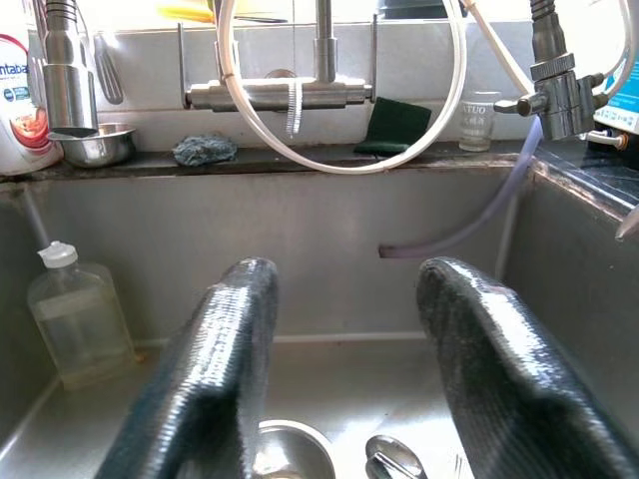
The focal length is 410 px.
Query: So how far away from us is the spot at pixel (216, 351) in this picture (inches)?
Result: 2.3 in
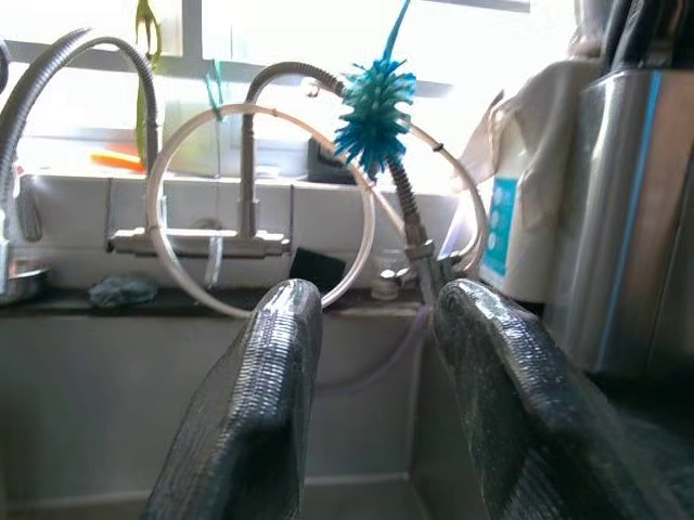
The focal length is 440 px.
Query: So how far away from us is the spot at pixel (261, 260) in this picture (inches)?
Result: 19.6 in
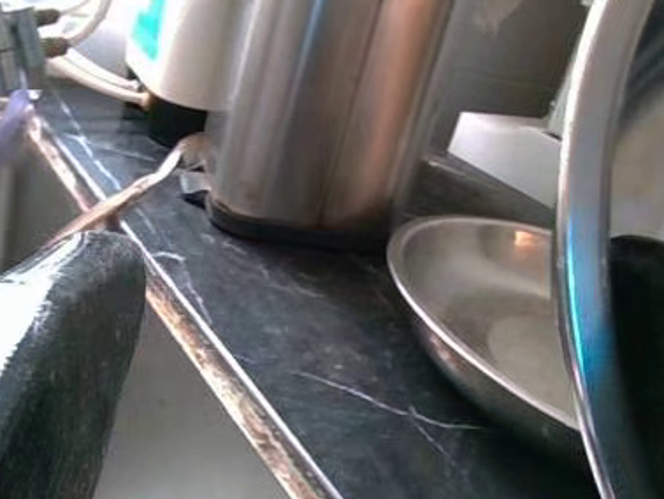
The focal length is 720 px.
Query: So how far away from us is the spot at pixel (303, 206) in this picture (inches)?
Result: 14.0 in
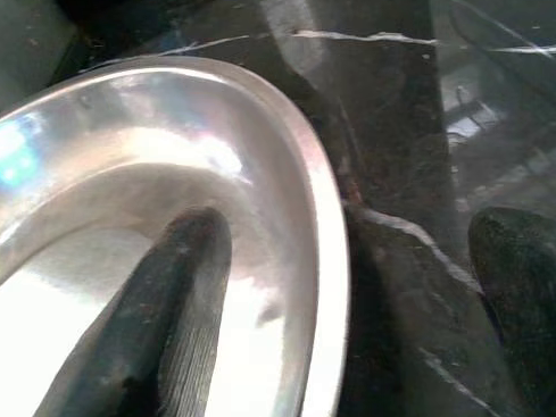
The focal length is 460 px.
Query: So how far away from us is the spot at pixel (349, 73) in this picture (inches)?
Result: 6.6 in
